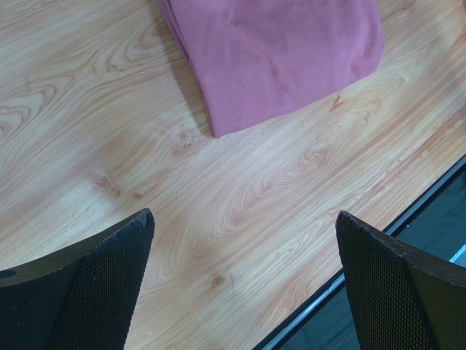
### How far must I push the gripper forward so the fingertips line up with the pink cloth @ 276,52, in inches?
10.0

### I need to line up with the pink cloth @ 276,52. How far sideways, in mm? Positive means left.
-34

